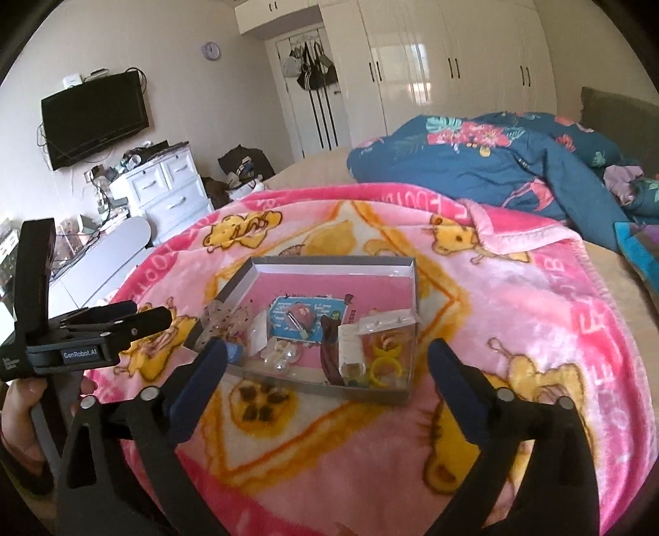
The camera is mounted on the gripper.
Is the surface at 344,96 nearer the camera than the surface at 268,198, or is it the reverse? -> The surface at 268,198.
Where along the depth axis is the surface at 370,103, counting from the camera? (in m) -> 2.16 m.
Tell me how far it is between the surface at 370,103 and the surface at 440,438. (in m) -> 2.75 m.
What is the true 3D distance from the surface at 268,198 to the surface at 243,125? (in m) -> 2.16 m.
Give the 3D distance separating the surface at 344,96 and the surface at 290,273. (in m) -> 2.53 m.
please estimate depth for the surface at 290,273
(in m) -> 0.47 m.
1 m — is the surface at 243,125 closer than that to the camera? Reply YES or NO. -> NO.
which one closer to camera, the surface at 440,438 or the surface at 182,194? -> The surface at 440,438.
